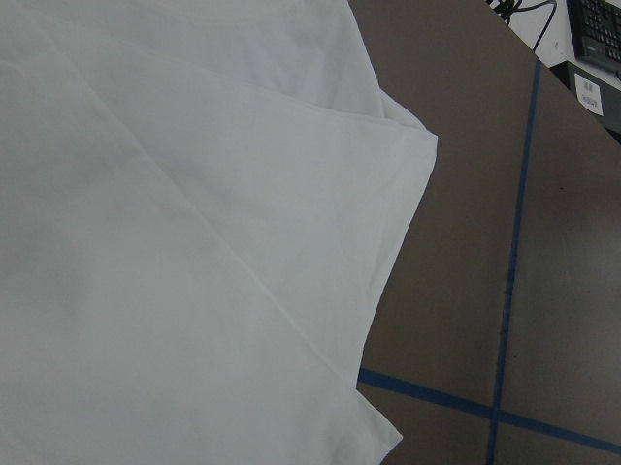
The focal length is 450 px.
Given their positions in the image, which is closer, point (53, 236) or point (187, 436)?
point (53, 236)

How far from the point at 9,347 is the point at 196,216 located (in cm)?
11.1

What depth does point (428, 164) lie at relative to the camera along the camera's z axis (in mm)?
382

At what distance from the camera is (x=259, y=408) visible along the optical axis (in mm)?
268

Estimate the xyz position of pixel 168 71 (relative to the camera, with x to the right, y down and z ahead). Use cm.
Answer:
(-8.3, -9.6, 26.3)

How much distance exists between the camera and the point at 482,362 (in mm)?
399

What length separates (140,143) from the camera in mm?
249

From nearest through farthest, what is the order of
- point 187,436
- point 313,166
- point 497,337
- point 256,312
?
point 187,436, point 256,312, point 313,166, point 497,337

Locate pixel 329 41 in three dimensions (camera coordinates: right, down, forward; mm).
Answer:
(14, -145, 337)

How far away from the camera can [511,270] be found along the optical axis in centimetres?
44.0

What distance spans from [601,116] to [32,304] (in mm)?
769

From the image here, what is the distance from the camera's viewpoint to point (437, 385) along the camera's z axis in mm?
362

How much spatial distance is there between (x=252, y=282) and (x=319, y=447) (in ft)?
0.381

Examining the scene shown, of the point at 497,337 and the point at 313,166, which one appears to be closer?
the point at 313,166

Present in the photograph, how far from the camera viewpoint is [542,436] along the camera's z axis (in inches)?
17.32

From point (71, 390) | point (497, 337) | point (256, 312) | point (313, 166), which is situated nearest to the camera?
point (71, 390)

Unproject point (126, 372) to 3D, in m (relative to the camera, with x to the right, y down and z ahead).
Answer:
(-0.094, 0.070, 0.229)

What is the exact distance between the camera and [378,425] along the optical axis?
0.322m

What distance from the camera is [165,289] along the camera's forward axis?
9.75 inches

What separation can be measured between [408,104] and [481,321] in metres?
0.202

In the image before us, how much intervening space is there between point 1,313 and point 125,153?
9.8 cm

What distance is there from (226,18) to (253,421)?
0.824ft

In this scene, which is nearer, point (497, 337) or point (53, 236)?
point (53, 236)
